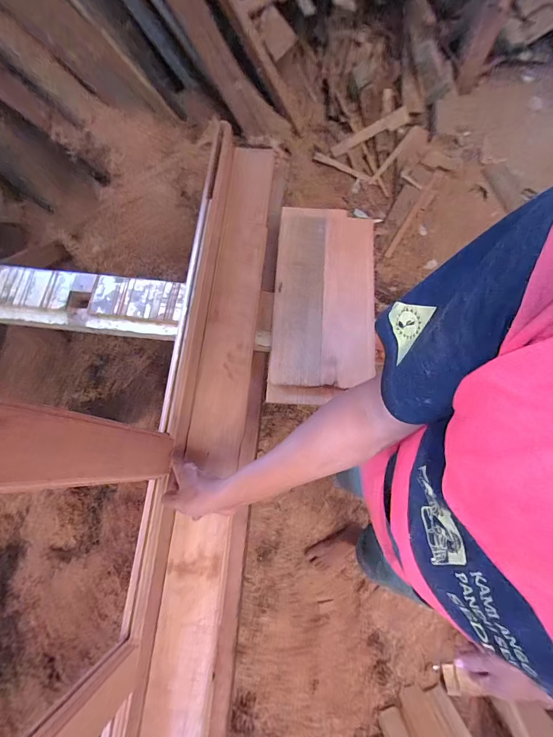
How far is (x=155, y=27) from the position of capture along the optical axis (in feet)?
4.68

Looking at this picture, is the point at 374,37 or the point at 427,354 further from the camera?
the point at 374,37

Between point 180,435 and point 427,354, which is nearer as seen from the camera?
point 427,354

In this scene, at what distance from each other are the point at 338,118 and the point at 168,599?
248.4cm

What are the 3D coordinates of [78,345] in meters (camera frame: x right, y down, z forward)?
(-0.835, -0.096, 1.414)

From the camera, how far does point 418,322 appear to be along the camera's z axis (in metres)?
0.31

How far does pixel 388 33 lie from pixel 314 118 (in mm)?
730

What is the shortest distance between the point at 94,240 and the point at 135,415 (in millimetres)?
733

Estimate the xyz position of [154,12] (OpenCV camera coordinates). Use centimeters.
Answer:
(-50.5, -148.0, 139.3)

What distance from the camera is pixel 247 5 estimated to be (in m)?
1.44

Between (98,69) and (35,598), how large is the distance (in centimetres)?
176.7

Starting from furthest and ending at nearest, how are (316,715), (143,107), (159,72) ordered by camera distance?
(159,72), (143,107), (316,715)

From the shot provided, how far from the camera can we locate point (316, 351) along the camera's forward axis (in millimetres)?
707

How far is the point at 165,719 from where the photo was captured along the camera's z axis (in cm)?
53.1

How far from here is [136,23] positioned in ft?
4.61

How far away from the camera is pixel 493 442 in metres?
0.21

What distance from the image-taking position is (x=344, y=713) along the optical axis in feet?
3.90

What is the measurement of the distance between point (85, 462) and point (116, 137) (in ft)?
4.51

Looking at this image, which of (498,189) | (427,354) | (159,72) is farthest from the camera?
(498,189)

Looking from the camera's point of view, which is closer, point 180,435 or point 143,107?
point 180,435

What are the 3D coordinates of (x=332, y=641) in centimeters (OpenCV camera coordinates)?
(21.4, 103.6, 127.2)

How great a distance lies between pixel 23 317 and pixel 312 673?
151.0 cm

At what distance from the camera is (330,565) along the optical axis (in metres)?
1.36
